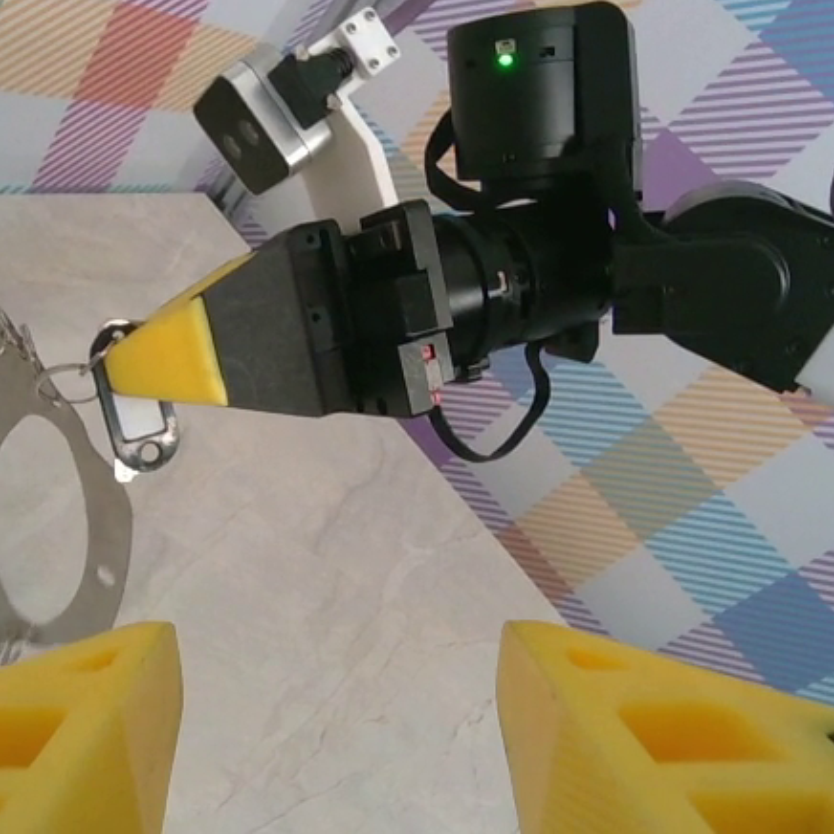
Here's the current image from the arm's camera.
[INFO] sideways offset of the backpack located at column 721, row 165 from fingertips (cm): Backpack not visible
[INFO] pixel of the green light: column 504, row 58
